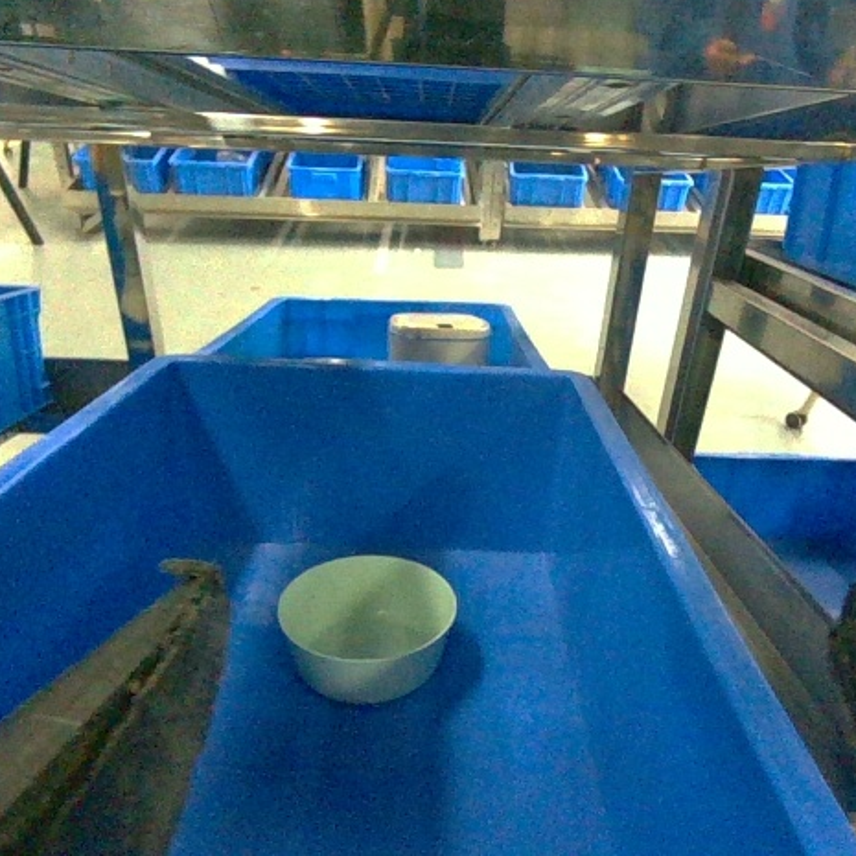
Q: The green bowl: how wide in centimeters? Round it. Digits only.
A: 11
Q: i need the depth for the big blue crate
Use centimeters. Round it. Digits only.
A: 38
